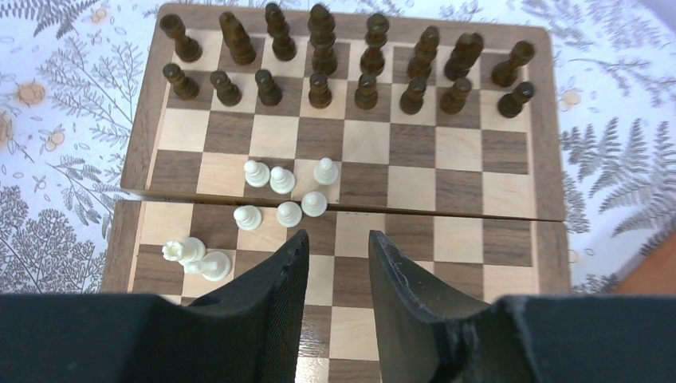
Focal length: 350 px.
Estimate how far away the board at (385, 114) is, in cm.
24.0
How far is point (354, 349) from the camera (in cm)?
20.3
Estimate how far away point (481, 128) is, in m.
0.231
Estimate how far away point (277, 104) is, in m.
0.235
